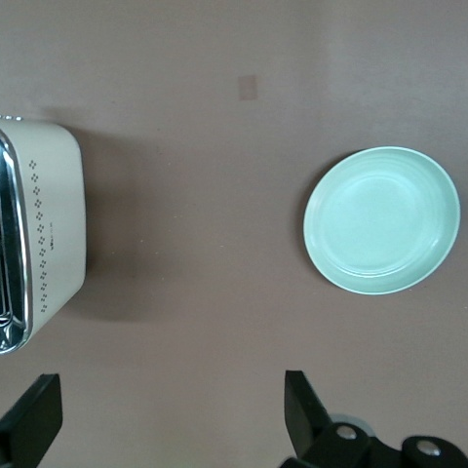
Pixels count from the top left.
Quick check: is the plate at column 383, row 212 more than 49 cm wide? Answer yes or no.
no
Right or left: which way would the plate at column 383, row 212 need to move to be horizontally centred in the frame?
left
